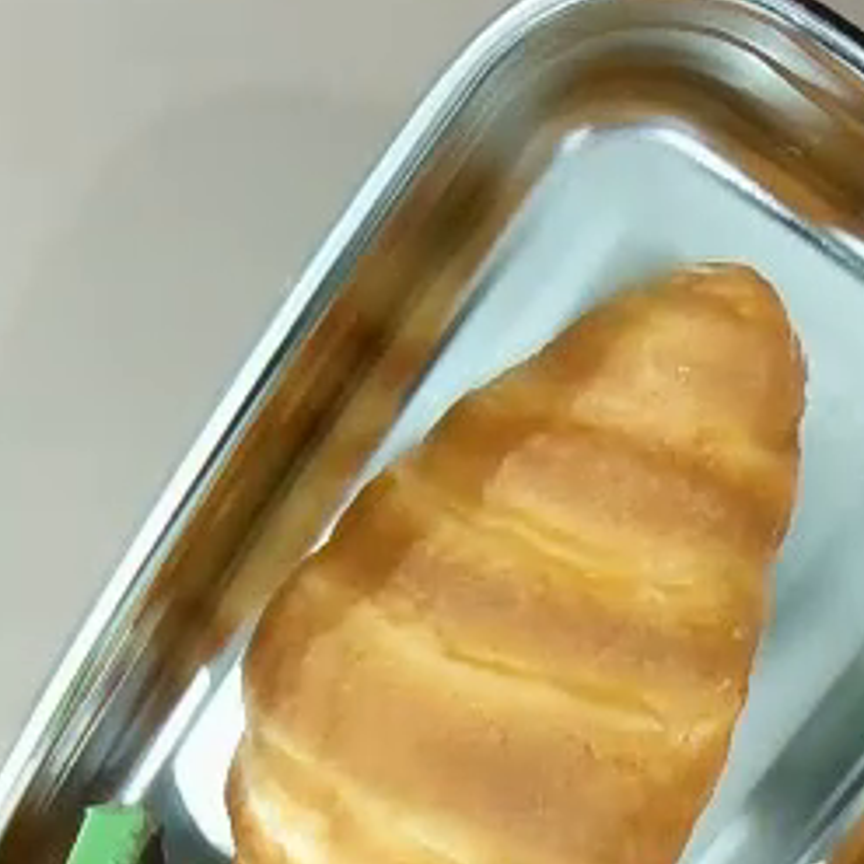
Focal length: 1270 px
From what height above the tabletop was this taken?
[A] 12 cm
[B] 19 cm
[B] 19 cm
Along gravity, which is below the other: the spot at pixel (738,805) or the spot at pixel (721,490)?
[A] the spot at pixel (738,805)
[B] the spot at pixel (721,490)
[A] the spot at pixel (738,805)
